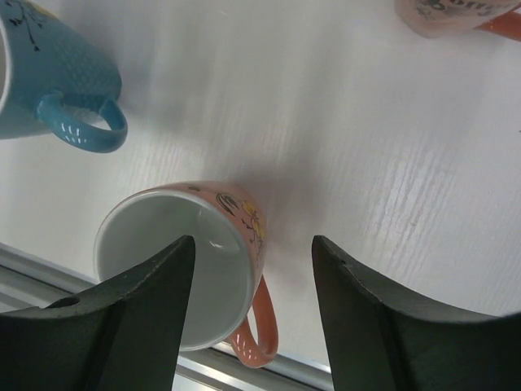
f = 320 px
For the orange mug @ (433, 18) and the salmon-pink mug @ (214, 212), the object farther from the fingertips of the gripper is the orange mug.
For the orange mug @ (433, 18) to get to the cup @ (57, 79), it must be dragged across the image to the left.
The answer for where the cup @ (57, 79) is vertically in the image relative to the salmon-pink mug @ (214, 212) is up.
